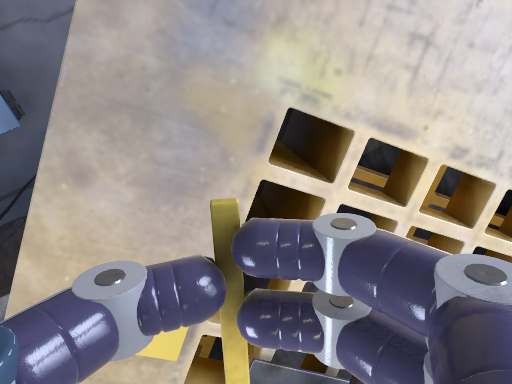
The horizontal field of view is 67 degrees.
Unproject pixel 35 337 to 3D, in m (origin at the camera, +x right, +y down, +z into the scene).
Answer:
(-0.045, 0.030, 0.079)

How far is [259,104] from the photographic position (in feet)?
0.653

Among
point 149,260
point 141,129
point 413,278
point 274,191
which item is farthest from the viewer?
point 274,191

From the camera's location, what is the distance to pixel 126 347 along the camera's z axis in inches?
3.79

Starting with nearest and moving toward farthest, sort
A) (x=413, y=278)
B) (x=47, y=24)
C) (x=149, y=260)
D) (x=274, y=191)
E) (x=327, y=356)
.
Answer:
(x=413, y=278) → (x=327, y=356) → (x=149, y=260) → (x=274, y=191) → (x=47, y=24)

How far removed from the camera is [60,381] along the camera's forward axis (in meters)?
0.080

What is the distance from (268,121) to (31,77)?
93.8 centimetres

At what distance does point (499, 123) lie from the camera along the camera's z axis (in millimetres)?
228

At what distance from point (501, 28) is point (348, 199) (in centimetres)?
12.3

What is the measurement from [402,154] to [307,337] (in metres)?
0.182

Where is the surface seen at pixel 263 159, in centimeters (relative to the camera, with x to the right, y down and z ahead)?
(0.4, -1.8, 20.9)

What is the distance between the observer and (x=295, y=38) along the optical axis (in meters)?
0.192

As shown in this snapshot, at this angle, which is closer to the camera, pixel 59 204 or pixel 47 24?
pixel 59 204

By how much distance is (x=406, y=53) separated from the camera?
0.205m

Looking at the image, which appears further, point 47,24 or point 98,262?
point 47,24

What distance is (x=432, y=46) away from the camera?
20.6 cm

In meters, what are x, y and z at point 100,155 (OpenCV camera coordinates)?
(-0.077, -0.018, 0.193)

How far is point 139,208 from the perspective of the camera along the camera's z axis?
0.673ft

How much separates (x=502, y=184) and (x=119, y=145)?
0.229 metres

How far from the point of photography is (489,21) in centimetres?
20.7

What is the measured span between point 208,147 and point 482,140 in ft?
0.531

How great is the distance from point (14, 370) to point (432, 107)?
0.220m
